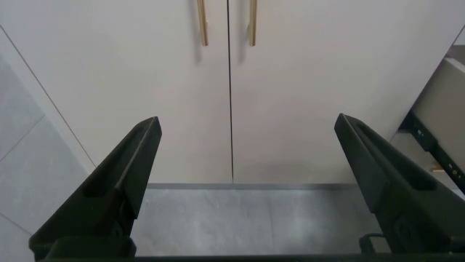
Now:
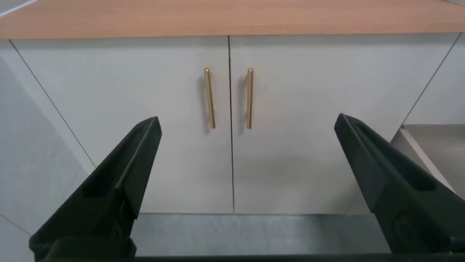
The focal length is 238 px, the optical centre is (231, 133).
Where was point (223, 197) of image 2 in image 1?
[220, 158]
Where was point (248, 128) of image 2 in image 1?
[251, 46]
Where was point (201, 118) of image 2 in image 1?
[189, 32]
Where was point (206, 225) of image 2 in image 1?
[201, 200]
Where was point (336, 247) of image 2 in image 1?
[352, 223]
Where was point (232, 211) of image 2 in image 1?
[231, 181]
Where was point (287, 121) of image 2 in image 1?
[300, 38]
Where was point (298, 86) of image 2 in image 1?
out of view
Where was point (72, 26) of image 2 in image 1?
out of view
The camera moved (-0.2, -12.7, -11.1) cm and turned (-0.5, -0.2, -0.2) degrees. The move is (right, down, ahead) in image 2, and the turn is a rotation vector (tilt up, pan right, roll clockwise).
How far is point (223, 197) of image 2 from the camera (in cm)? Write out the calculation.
In image 1: (220, 158)
Lens distortion: small
Without the rotation = (220, 158) rotated by (0.5, 0.2, 0.2) degrees = (221, 156)
Parallax in y = 156 - 197 = -41 px
Pixels from centre = 156 - 133 = 23 px
Depth = (focal length * move down - pixels from centre * move ahead) / parallax = (238 * (-12.7) - 23 * (-11.1)) / (-41) = (-3022.6 - (-255.3)) / (-41) = -2767.3 / (-41) = 67.5 cm
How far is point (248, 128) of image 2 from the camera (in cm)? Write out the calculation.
In image 1: (251, 46)
Lens distortion: small
Without the rotation = (251, 46) rotated by (0.5, 0.2, 0.2) degrees = (252, 44)
Parallax in y = 44 - 128 = -84 px
Pixels from centre = 44 - 133 = -89 px
Depth = (focal length * move down - pixels from centre * move ahead) / parallax = (238 * (-12.7) - (-89) * (-11.1)) / (-84) = (-3022.6 - 987.9) / (-84) = -4010.5 / (-84) = 47.7 cm
